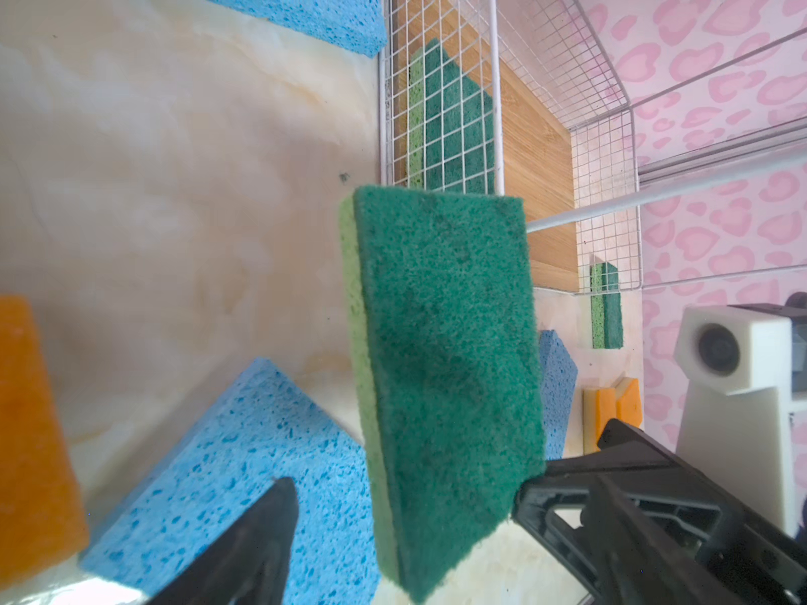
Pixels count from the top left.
Q: gripper close to the blue sponge at (265, 435): should it move right or left to back off?
A: Right
Q: Robot gripper question: is the green sponge at (436, 250) within 11 centimeters of the fingertips in a straight line?
A: Yes
Q: Would a 3 centimeters advance along the gripper axis leave the fingertips short of the level of the blue sponge at (265, 435)?
A: Yes
Q: The blue sponge at (265, 435) remains still. In the picture, must the green sponge at (436, 250) travel down or up to get to it?
A: Down
